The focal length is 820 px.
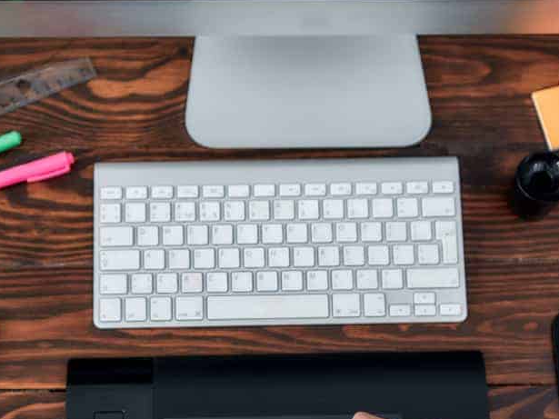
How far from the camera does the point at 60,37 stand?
0.88 m

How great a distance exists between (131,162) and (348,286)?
253 mm

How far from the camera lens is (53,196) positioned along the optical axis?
2.75 feet

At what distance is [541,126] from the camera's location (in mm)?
890

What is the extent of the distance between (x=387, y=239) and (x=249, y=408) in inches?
8.3

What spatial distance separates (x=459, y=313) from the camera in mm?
795

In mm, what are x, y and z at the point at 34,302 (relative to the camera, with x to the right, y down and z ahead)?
(-242, 91, 797)

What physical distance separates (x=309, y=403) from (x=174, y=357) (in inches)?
5.3

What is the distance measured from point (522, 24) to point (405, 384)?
35cm

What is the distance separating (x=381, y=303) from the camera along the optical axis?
789 millimetres

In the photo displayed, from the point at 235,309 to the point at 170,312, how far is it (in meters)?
0.06

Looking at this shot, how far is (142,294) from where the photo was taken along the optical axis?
781 millimetres

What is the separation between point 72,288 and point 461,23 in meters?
0.45

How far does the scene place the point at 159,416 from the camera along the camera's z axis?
2.46 ft

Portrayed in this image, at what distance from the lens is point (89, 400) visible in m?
0.75

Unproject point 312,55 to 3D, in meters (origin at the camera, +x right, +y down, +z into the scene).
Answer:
(0.03, -0.15, 0.85)

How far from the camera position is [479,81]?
2.98 ft

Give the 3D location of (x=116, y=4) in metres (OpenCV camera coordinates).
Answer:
(-0.14, -0.18, 0.74)
